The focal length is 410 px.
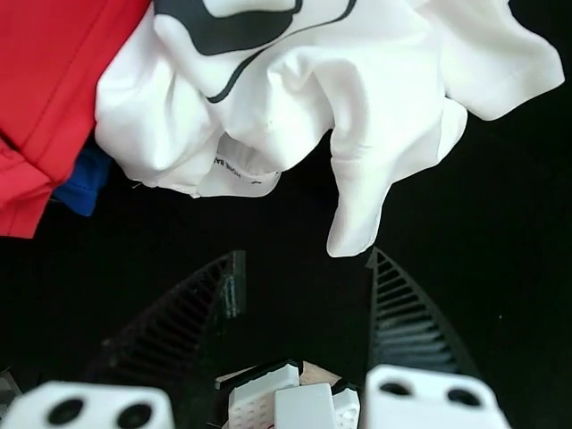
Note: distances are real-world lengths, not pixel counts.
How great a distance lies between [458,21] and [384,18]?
6.6 cm

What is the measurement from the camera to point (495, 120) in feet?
0.769

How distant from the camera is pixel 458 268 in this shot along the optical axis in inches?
10.79

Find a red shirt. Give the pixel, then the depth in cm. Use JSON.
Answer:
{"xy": [53, 89], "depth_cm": 13.9}

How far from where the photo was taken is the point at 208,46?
144 mm

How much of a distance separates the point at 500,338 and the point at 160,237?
250 mm

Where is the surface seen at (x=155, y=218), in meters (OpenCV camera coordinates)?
(-0.074, 0.006, 0.250)

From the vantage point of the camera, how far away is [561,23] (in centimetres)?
20.6

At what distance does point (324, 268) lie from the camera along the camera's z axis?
26.8 centimetres

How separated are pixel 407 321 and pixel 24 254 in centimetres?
24.8

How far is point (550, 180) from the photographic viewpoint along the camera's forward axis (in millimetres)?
252

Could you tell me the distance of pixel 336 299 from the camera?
0.912ft

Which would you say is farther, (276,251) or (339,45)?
(276,251)

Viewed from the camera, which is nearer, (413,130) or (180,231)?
(413,130)

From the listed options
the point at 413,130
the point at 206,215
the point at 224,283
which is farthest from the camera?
the point at 206,215

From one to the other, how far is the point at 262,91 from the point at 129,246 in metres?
0.152

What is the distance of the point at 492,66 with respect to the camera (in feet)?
0.663

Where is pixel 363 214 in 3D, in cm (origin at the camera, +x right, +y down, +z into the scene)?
(3.8, 0.3, 18.0)
